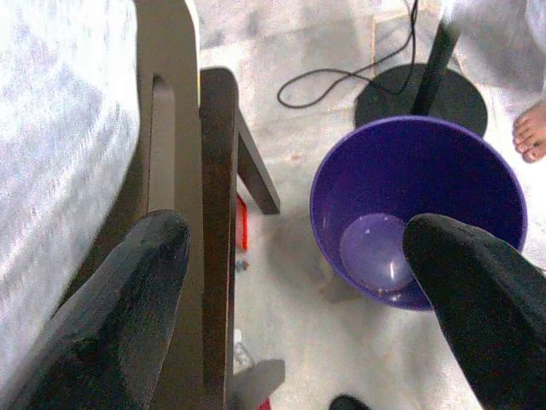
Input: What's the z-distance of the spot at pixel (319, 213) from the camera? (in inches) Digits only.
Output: 20.3
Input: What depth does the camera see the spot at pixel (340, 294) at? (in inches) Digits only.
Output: 28.2
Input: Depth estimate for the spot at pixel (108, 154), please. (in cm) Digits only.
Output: 12.7
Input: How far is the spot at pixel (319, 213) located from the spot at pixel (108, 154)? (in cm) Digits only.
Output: 41.1
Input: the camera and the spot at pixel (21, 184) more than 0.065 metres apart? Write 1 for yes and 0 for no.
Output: 1
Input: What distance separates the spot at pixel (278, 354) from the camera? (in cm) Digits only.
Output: 69.7
